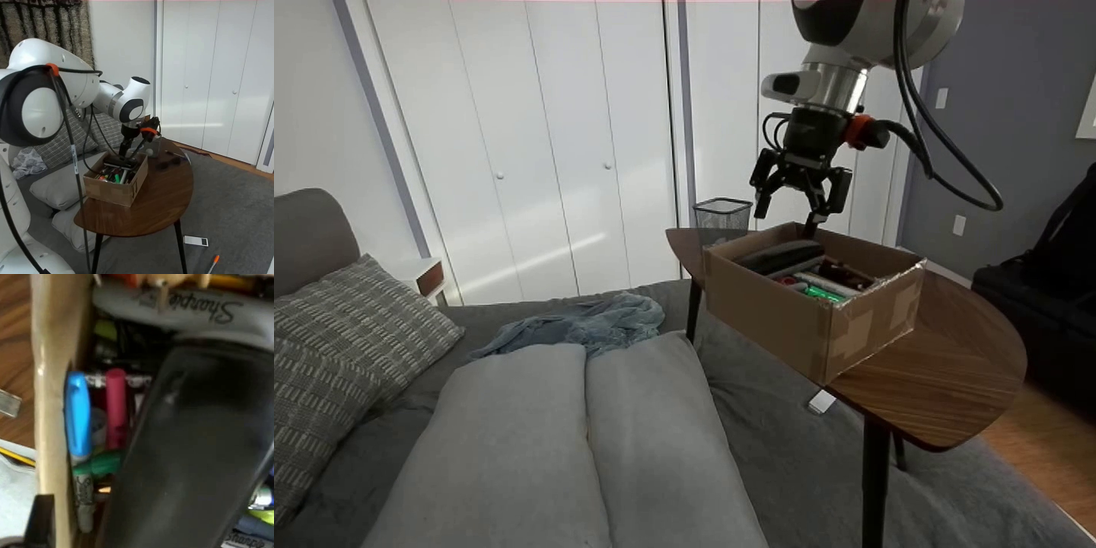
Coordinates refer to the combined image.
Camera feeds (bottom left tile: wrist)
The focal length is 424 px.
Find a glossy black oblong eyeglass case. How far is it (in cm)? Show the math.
Position in the image: (204, 465)
Edge pixels: (133, 434), (251, 495)
Apparent size = sqrt((251 - 133)**2 + (495 - 434)**2) = 133 px
True size ~ 5.5 cm
Distance = focal length * true size / apparent size = 424 * 5.5 / 133 = 17.5 cm
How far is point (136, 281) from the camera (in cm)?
18.3
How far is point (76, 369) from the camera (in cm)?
20.5
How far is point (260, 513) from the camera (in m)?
0.248
